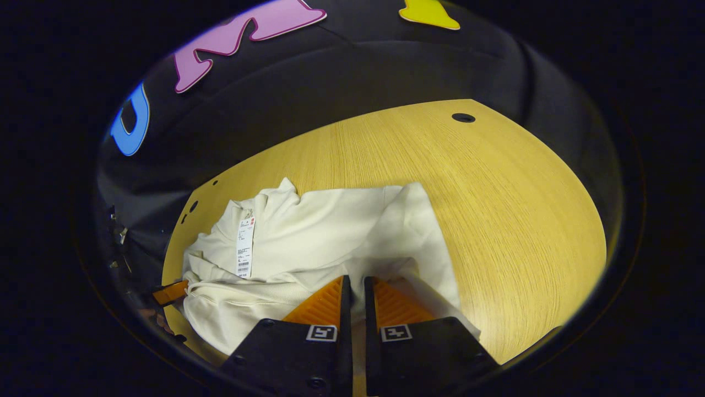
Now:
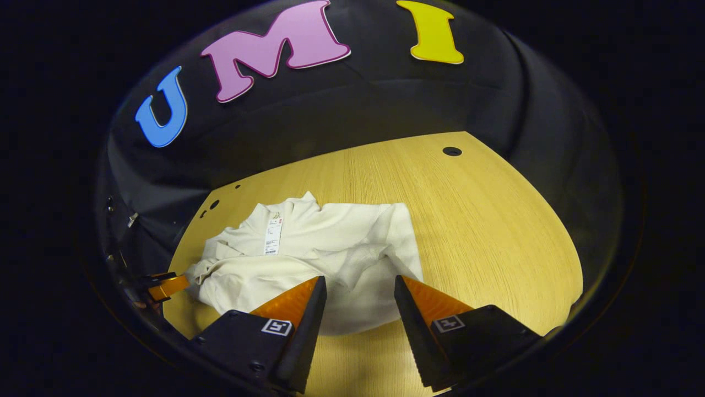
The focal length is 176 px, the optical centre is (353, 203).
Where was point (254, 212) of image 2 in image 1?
[226, 211]
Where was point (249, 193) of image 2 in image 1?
[226, 189]
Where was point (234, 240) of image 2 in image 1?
[208, 249]
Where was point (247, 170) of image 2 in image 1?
[223, 162]
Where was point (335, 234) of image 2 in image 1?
[322, 235]
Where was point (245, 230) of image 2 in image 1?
[217, 236]
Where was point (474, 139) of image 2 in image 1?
[484, 107]
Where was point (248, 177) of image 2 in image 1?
[226, 170]
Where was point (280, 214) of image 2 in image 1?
[252, 211]
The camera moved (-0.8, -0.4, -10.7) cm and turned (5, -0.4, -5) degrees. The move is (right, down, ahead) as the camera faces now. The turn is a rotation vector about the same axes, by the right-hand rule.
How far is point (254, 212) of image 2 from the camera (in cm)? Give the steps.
In image 1: (226, 211)
Lens distortion: too large to triangulate
Depth by eye ≈ 41.5 cm
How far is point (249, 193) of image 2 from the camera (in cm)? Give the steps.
In image 1: (226, 189)
Lens distortion: too large to triangulate
Depth by eye ≈ 52.1 cm
